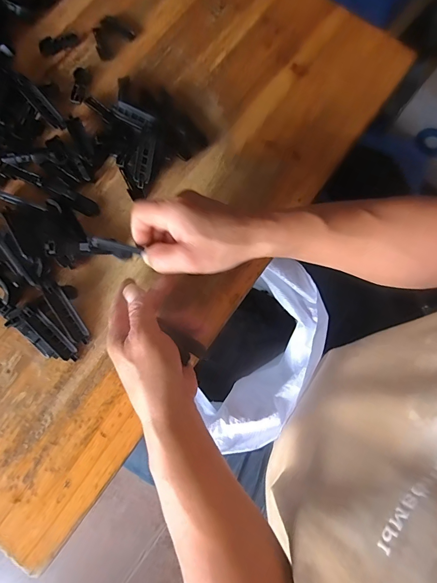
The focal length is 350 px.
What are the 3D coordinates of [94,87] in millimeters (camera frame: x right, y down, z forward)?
(-161, -266, 460)

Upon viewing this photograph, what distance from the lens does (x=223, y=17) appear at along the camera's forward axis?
1.614 ft

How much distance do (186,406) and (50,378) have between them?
0.163m

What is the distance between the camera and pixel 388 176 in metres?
0.739

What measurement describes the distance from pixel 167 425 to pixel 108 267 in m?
0.197

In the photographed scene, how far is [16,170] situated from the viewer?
41.8cm

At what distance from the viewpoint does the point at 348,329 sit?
1.877 ft

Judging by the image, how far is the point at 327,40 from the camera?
46.0cm

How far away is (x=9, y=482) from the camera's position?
1.147 feet

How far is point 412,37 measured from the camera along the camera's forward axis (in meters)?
0.782

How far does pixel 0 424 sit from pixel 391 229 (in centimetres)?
42.9

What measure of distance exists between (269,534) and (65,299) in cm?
29.8

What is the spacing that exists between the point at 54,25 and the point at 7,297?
38.9 cm

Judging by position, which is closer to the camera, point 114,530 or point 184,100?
point 184,100

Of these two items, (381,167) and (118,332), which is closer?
(118,332)

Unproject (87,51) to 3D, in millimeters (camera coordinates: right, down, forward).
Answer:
(-176, -322, 475)

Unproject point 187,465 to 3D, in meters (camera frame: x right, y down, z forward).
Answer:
(-0.025, 0.143, 0.290)

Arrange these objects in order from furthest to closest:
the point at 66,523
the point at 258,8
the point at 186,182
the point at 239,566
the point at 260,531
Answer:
the point at 258,8, the point at 186,182, the point at 66,523, the point at 260,531, the point at 239,566

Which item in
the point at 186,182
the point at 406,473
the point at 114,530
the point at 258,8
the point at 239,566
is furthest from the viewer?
the point at 114,530

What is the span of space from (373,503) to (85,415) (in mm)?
272

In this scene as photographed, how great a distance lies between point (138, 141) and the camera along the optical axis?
0.416m

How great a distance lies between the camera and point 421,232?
320 mm

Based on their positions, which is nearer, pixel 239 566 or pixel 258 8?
pixel 239 566
